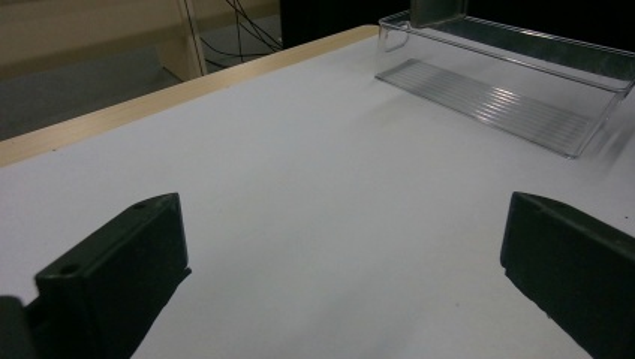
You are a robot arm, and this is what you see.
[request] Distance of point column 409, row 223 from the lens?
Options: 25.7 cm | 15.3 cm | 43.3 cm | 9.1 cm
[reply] 25.7 cm
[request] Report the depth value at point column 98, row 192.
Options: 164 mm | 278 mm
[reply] 278 mm
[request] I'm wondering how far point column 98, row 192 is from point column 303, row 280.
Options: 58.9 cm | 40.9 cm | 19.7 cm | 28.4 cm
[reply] 19.7 cm
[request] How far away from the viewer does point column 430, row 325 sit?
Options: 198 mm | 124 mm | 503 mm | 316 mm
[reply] 198 mm
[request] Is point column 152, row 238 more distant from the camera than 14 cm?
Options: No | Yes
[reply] No
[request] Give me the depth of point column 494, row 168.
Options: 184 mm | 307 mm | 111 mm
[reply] 307 mm
